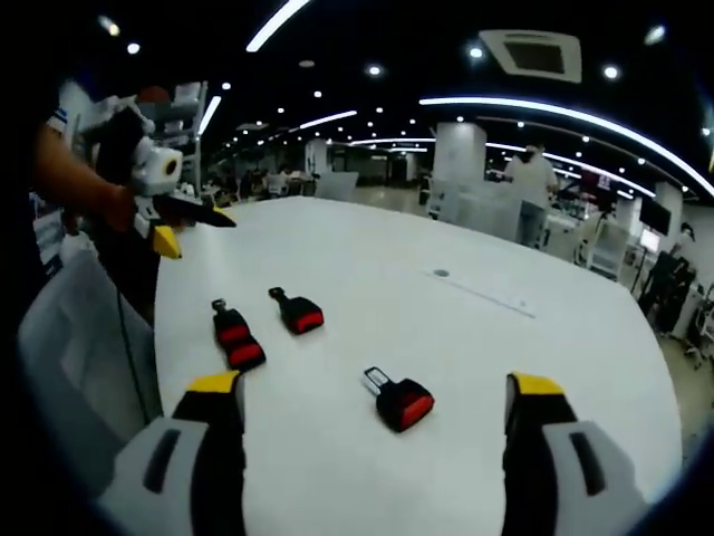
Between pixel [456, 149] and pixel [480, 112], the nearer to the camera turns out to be pixel [480, 112].
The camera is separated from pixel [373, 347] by 0.32 m.
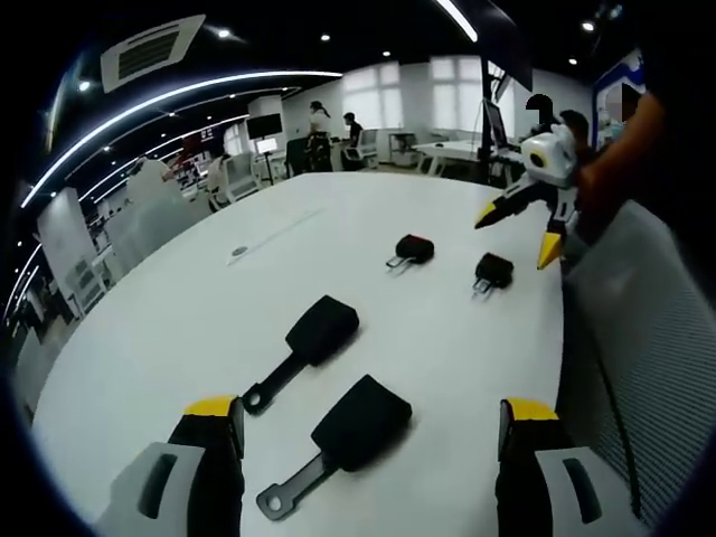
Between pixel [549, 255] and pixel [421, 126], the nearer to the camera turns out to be pixel [549, 255].
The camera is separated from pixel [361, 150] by 3.65 m.
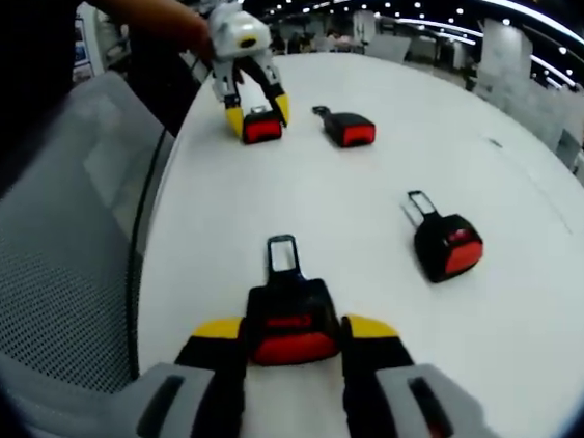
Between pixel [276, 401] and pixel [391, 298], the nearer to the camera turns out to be pixel [276, 401].
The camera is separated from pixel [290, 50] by 4.73 m.
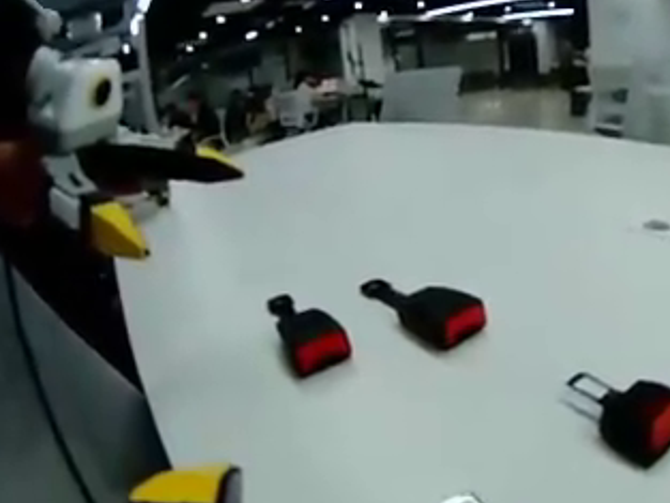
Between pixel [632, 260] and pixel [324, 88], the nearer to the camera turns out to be pixel [632, 260].
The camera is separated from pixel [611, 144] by 0.97 m.
